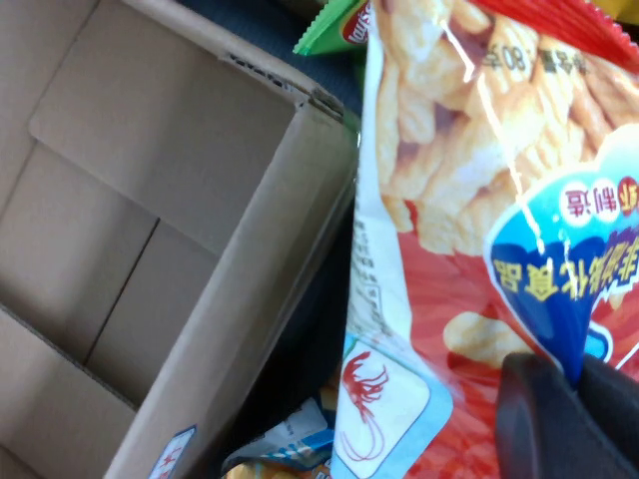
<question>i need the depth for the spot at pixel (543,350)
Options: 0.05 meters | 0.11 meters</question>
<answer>0.11 meters</answer>
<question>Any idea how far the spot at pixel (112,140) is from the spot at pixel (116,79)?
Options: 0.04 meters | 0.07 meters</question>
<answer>0.04 meters</answer>
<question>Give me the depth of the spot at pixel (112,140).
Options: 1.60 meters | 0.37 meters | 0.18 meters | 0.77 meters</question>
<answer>0.37 meters</answer>
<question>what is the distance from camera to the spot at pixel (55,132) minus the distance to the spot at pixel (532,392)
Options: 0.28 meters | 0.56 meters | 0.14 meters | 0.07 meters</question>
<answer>0.28 meters</answer>
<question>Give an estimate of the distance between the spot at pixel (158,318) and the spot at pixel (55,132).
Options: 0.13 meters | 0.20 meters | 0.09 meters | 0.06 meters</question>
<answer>0.13 meters</answer>
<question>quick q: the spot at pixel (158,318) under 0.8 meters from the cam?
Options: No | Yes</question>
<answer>Yes</answer>
